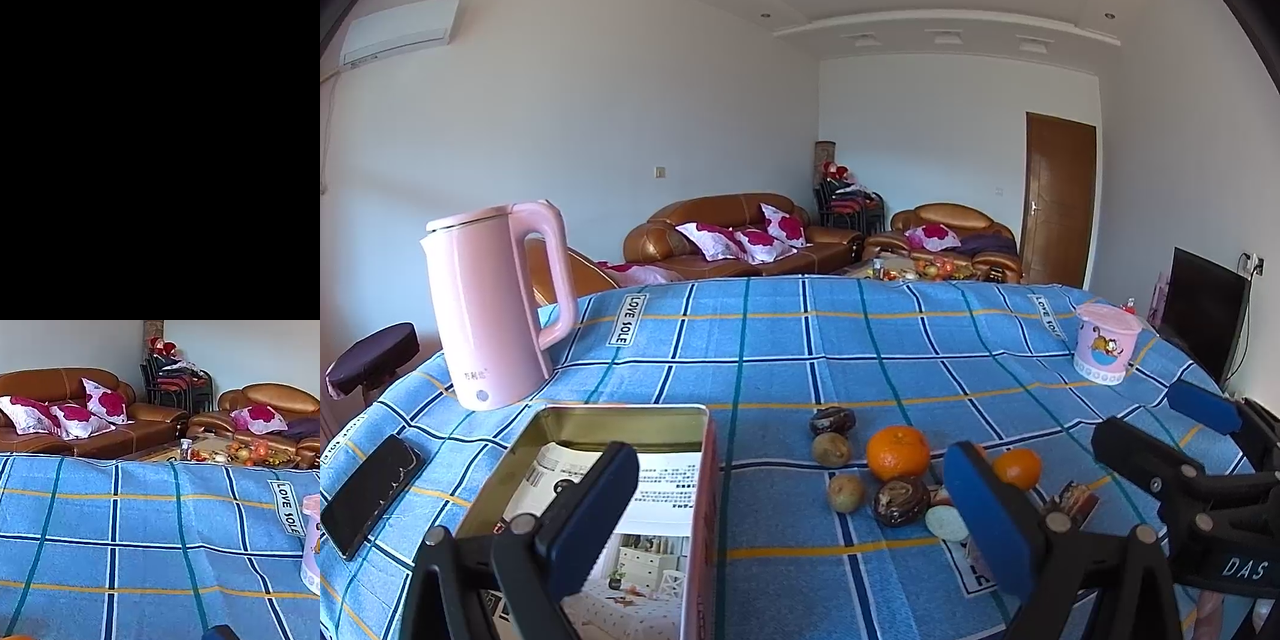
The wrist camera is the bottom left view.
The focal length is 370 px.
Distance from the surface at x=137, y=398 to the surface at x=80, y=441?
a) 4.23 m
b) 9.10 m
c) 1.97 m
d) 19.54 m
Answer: c)
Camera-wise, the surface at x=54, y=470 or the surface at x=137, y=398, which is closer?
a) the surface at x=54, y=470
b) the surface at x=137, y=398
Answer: a)
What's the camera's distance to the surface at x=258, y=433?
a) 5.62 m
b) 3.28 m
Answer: b)
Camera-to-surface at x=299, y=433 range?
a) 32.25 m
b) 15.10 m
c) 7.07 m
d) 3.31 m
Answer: d)
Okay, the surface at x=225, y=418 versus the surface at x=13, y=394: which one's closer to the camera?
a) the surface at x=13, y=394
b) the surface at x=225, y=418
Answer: a)
